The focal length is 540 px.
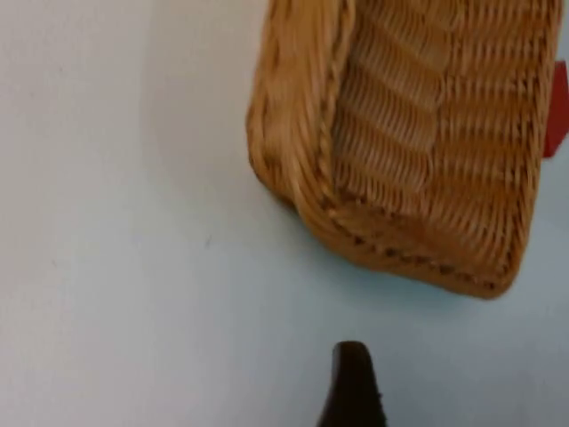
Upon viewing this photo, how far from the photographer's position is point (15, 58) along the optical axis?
18.1 cm

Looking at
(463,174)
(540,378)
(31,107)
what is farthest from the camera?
(540,378)

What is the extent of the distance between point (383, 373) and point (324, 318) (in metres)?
0.070

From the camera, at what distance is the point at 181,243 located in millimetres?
229

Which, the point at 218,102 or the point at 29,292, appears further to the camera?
the point at 218,102

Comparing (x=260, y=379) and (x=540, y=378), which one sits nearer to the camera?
(x=260, y=379)

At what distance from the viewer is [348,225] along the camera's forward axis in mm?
217

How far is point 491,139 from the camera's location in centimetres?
33.0

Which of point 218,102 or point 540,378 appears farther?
point 540,378

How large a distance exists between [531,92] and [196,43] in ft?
0.666

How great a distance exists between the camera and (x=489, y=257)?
319mm

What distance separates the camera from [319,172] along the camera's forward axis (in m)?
0.208

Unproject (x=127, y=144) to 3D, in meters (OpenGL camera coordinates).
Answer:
(-0.061, 0.030, -0.209)

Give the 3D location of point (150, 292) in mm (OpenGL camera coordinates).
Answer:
(-55, -28, -220)

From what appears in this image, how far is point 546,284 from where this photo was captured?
0.494 meters

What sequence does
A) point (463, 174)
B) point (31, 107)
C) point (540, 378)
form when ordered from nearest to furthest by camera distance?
point (31, 107) < point (463, 174) < point (540, 378)

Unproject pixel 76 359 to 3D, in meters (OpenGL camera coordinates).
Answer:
(-0.077, -0.050, -0.201)

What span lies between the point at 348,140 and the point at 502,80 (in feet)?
0.374

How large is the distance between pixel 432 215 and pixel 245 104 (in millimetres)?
142

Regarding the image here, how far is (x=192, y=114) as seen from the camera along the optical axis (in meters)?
0.228

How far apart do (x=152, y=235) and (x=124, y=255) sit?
0.047 ft

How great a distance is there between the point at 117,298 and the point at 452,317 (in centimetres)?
25.7

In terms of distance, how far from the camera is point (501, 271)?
31.4cm
